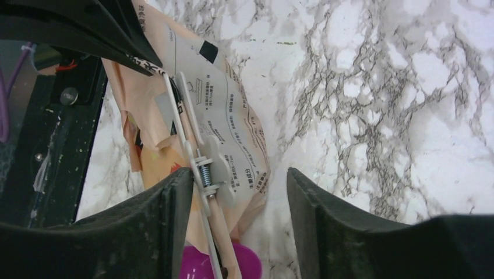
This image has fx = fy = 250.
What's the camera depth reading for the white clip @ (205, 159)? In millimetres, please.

174 mm

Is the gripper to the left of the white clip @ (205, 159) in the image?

no

